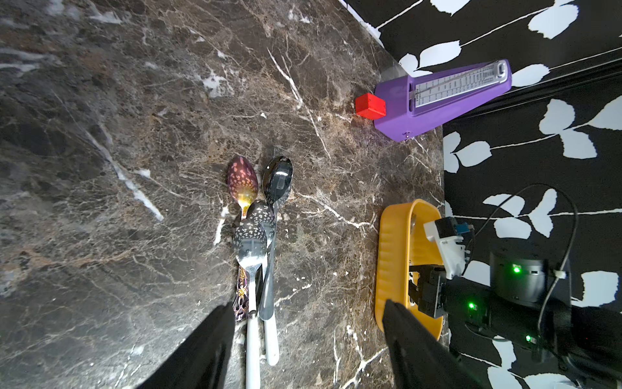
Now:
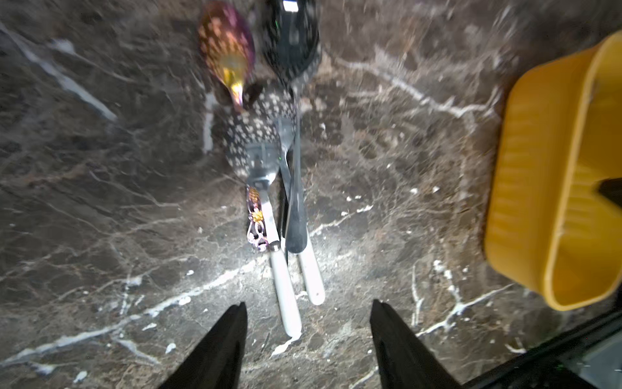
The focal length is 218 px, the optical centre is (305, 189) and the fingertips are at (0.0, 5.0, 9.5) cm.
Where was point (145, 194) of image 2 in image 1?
[167, 274]
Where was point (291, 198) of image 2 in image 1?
[267, 278]
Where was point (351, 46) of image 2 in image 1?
[304, 186]
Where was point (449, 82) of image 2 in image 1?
[352, 208]
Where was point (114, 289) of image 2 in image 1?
[117, 359]
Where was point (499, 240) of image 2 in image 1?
[382, 309]
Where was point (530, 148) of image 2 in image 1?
[391, 250]
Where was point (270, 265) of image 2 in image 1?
[244, 331]
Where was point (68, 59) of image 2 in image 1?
[145, 180]
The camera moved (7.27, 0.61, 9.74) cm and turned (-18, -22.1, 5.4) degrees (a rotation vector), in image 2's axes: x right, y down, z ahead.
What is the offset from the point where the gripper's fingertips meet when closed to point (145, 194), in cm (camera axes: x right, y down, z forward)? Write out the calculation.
Same point in image 1: (167, 274)
Lens distortion: small
With the camera's turn undone = (167, 274) rotated by (18, 22.1, -5.4) degrees = (275, 201)
Parallax in x = 275 - 145 = 130 px
Pixels from centre = 275 - 305 = -30 px
Depth = (focal length * move right - pixels from centre * move ahead) / parallax = (218 * 7.27 - (-30) * 9.74) / 130 = (1584.86 - (-292.2)) / 130 = 1877.06 / 130 = 14.4 cm
Right of the camera = (x - centre x) * depth / focal length = (145 - 305) * 14.4 / 218 = -10.6 cm
Down from the camera = (y - centre y) * depth / focal length = (194 - 189) * 14.4 / 218 = 0.3 cm
Offset = (right, down, depth) - fingertips = (-10.6, 0.3, 14.4) - (0.0, 5.0, 9.5) = (-10.6, -4.7, 4.9) cm
Would the fingertips close on that exact spot? no
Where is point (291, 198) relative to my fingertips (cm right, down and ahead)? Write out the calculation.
Same point in image 1: (267, 278)
Lens distortion: small
With the camera's turn undone = (267, 278) rotated by (18, 22.1, -5.4) degrees = (357, 204)
Parallax in x = 357 - 291 = 66 px
Pixels from centre = 357 - 305 = 52 px
Depth = (focal length * move right - pixels from centre * move ahead) / parallax = (218 * 7.27 - 52 * 9.74) / 66 = (1584.86 - 506.48) / 66 = 1078.38 / 66 = 16.3 cm
Right of the camera = (x - centre x) * depth / focal length = (291 - 305) * 16.3 / 218 = -1.0 cm
Down from the camera = (y - centre y) * depth / focal length = (198 - 189) * 16.3 / 218 = 0.7 cm
Offset = (right, down, depth) - fingertips = (-1.0, 0.7, 16.3) - (0.0, 5.0, 9.5) = (-1.0, -4.3, 6.8) cm
Would the fingertips close on that exact spot? no
